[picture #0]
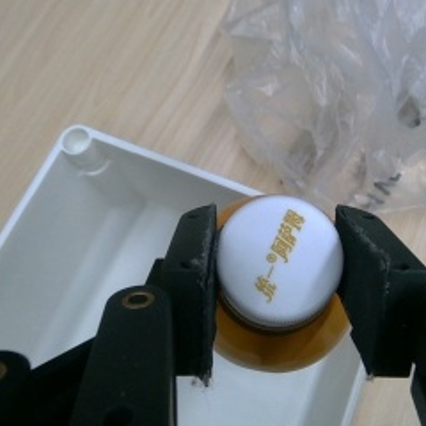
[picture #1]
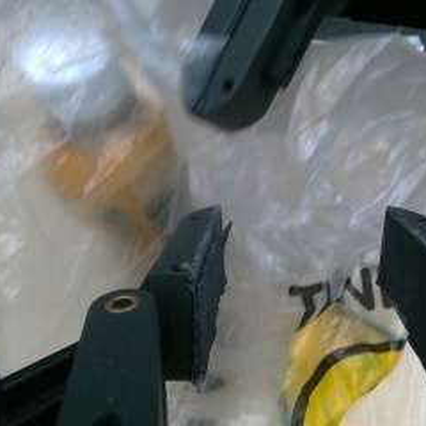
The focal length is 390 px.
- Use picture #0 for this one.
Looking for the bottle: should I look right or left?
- Right
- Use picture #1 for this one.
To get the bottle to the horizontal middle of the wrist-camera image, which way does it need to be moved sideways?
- Right
